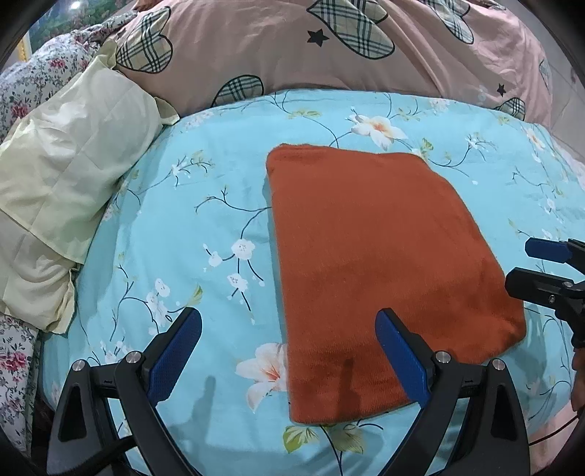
<question>Estimate the depth separation of the point at column 343, row 89 relative to the point at column 346, row 293.</question>
<answer>Estimated 249 mm.</answer>
<question>Tell me how far into the scene the point at column 470, row 285 sits, measured from the camera.</question>
<answer>About 160 mm from the camera.</answer>
<question>how much behind the point at column 269, row 223 is the point at column 353, row 114</question>
<answer>Close to 110 mm.</answer>
<question>Quick sanity check: the point at column 249, row 402 more than 100 mm out from the camera? Yes or no?</question>
<answer>yes</answer>
<question>The point at column 110, row 211 is how far from the camera?</question>
<answer>Roughly 324 mm.</answer>
<question>How far apart are the point at column 343, row 89 and the point at column 249, row 402 in real space, point to point?</question>
<answer>Roughly 585 mm.</answer>
<question>Please estimate how far the point at column 353, row 114 lies from the point at column 470, row 285.</question>
<answer>The distance is about 375 mm.</answer>
